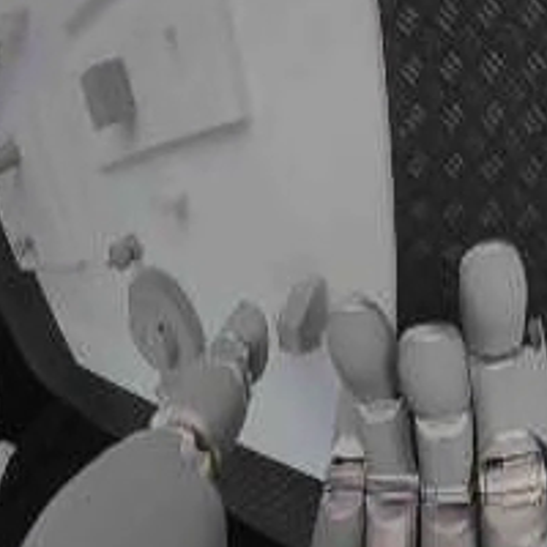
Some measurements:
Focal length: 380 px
1. Along the viewing direction, how far away is point (354, 80)?
118 mm
2. How far from the camera would you say point (455, 214) is?
118 mm
3. Please give distance of point (116, 307) from point (537, 135).
278 mm
4. Which lies at a shorter distance from the camera: point (239, 455) or point (537, 135)?
point (537, 135)
5. How far into the scene is point (58, 17), counting from the camera?
185 mm
6. At what distance from the camera does point (116, 307) appear?
282 mm
